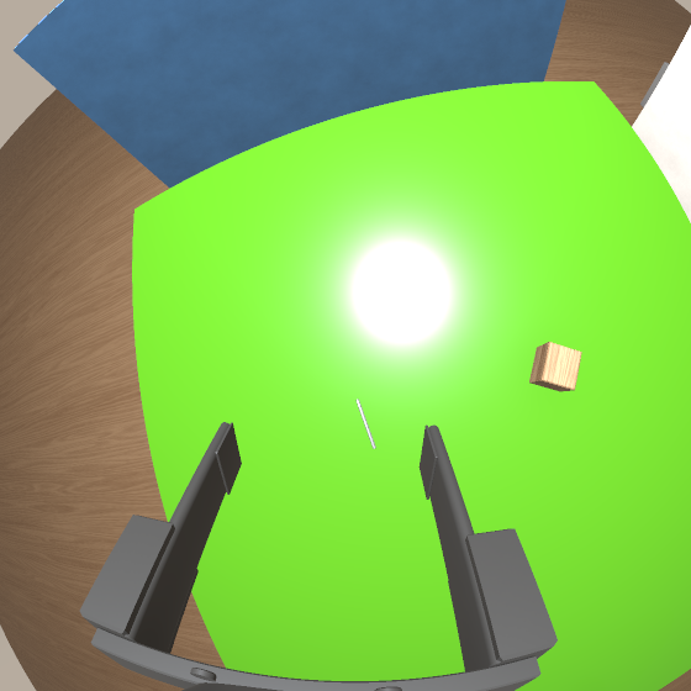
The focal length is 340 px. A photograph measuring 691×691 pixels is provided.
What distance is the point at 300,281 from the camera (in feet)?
1.161

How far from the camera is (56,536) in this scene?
1.212 metres

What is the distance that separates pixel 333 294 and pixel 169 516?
327mm

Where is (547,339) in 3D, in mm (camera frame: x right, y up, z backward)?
(198, 5, -296)

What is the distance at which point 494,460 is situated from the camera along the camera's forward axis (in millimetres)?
289

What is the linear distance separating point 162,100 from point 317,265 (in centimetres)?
38.3

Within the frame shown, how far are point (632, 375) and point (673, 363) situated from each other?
2.71 inches

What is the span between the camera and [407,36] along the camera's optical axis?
366 millimetres

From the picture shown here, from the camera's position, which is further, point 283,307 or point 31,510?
point 31,510

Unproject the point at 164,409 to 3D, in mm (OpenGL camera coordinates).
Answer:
(-214, -75, -363)

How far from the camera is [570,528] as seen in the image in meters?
0.259

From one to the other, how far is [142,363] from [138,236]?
191 mm

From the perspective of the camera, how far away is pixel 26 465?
52.21 inches

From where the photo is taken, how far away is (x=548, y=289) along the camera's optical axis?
30.3 centimetres

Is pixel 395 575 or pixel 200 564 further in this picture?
pixel 200 564

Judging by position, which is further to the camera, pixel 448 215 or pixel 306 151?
pixel 306 151

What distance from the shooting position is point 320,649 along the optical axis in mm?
282
